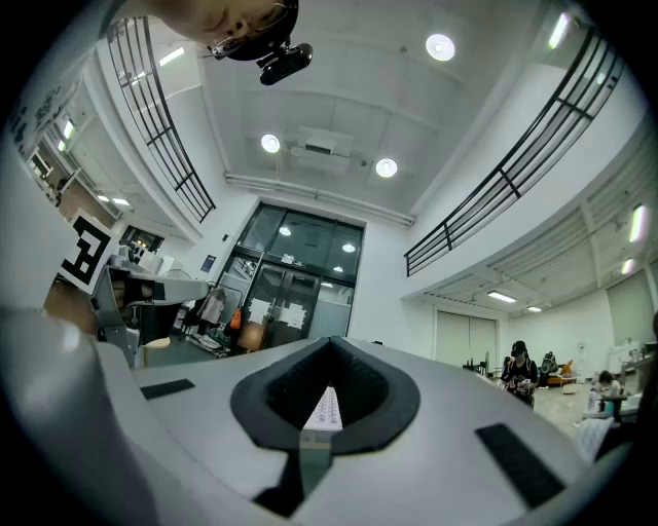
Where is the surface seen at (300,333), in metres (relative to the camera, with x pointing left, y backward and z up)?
(0.757, -3.621, -1.808)

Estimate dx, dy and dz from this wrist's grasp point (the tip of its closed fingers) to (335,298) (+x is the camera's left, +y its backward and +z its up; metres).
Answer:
(-0.127, -4.032, -0.972)

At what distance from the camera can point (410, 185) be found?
473.0 cm

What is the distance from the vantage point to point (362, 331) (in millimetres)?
3541

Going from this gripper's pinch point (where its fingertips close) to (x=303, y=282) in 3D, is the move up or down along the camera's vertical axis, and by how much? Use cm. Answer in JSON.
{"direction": "down", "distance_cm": 53.5}

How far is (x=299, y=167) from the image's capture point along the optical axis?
16.528 feet

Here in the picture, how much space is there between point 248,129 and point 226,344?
658.3cm

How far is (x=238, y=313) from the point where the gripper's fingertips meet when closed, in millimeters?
3978

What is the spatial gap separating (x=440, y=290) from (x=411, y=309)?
37.26 inches

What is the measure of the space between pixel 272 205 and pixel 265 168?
170.7 centimetres

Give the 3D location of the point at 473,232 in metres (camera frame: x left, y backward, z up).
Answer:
(-2.554, -2.203, 0.503)

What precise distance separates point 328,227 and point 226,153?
4.470 meters

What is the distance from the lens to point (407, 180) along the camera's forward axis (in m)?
4.599

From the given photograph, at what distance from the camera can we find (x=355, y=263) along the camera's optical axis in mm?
4681

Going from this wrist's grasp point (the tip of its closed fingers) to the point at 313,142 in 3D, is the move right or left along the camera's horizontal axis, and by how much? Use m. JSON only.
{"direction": "left", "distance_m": 0.439}

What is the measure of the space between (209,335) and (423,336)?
5712 millimetres

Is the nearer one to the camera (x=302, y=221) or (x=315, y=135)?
(x=315, y=135)

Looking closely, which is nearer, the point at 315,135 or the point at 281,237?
the point at 315,135

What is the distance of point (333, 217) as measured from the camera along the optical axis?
5115 mm

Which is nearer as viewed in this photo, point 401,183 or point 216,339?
point 216,339

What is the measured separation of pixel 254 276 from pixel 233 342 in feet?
5.956

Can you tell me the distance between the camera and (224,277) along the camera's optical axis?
399.9 cm

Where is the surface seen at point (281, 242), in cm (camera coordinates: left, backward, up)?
(156.3, -471.9, 55.2)

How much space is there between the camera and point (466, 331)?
12.851 ft

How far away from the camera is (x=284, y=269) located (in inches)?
168.35
